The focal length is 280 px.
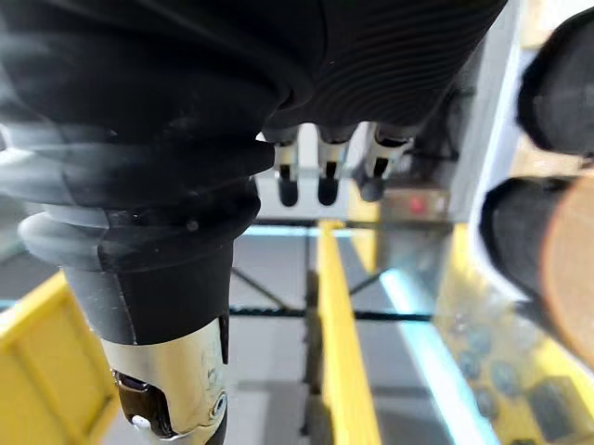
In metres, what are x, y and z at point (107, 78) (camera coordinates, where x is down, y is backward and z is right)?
(-0.023, -0.041, -0.027)

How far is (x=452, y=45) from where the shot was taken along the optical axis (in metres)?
0.063

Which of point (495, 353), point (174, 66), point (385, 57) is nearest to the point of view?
point (174, 66)

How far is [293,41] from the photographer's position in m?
0.052

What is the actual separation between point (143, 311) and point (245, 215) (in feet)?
0.108

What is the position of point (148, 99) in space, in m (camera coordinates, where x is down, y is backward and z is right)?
(-0.021, -0.044, -0.022)

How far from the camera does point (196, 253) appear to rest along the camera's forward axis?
0.063 m

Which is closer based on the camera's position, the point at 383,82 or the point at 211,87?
the point at 211,87

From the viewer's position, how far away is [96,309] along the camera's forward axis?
0.064m

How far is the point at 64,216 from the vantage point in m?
0.055

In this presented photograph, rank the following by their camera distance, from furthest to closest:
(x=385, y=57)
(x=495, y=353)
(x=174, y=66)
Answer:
(x=495, y=353) → (x=385, y=57) → (x=174, y=66)

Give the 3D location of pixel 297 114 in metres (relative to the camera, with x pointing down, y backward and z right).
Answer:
(-0.036, -0.084, 0.002)

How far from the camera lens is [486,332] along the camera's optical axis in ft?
2.500

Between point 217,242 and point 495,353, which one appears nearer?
point 217,242

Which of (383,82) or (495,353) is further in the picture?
(495,353)

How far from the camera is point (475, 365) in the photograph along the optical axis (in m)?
0.788

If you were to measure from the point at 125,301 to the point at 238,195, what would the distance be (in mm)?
35

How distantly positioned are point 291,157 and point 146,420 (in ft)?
0.386

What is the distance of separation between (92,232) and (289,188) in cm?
11.8

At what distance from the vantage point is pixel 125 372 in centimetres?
7.5

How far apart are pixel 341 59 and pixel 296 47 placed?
15mm

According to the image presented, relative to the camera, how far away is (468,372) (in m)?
0.814
